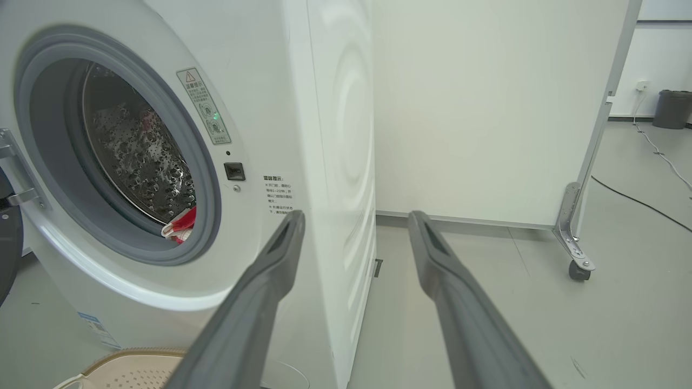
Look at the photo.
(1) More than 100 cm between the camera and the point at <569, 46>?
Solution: nope
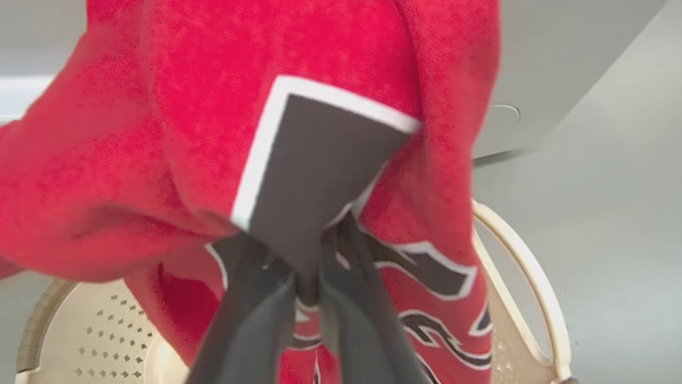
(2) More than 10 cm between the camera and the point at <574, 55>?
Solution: yep
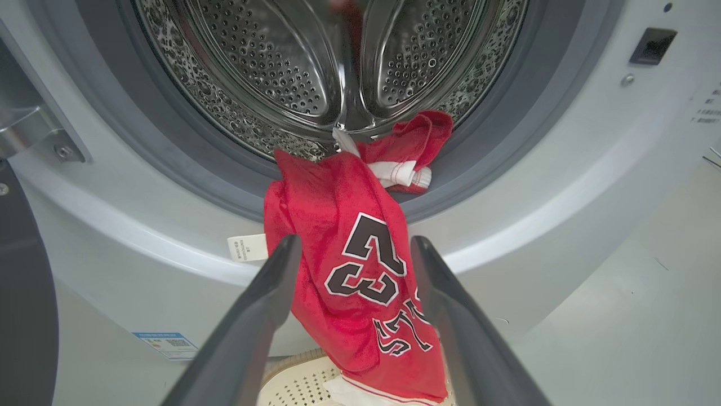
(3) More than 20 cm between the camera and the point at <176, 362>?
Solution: yep
